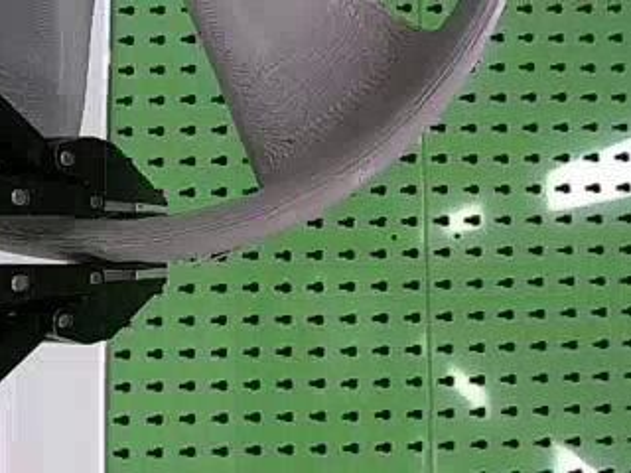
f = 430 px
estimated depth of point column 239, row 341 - 66.0 cm
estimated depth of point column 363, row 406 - 64.5 cm
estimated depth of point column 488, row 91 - 67.2 cm
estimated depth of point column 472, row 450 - 63.2 cm
